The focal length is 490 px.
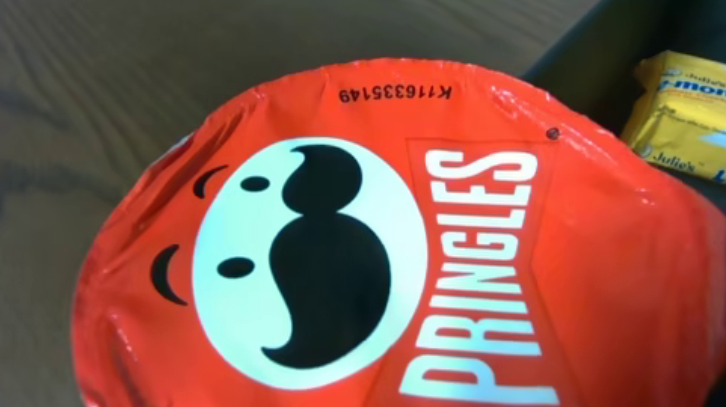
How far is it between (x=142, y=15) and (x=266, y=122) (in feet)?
0.911

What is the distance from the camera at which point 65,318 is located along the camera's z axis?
0.548ft

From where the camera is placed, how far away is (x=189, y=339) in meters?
0.058

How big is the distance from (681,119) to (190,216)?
178 millimetres

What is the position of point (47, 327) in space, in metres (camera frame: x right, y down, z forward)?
(-0.105, 0.042, 0.165)

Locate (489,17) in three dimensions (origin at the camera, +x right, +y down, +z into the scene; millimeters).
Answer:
(74, -108, 284)

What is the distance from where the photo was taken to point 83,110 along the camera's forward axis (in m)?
0.244

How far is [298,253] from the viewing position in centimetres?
6.2

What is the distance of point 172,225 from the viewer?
0.221 ft

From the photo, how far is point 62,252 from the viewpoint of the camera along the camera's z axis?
0.186m

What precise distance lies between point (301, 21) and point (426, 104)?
24.0 cm

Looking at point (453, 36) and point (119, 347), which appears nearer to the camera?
point (119, 347)

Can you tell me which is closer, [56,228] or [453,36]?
[56,228]

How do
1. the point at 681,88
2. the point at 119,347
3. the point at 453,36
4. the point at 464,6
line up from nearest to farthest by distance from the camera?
the point at 119,347, the point at 681,88, the point at 453,36, the point at 464,6

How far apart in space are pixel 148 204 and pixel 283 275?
0.076 feet

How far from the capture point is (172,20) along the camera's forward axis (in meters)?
0.299

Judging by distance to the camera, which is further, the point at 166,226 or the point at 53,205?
the point at 53,205

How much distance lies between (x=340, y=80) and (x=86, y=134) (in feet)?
0.653

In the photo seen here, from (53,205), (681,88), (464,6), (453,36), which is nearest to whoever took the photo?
(681,88)

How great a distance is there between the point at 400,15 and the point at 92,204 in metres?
0.192

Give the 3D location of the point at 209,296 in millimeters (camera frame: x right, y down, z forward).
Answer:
(-19, 12, 61)

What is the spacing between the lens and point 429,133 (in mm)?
69

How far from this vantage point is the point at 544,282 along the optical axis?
0.186 feet
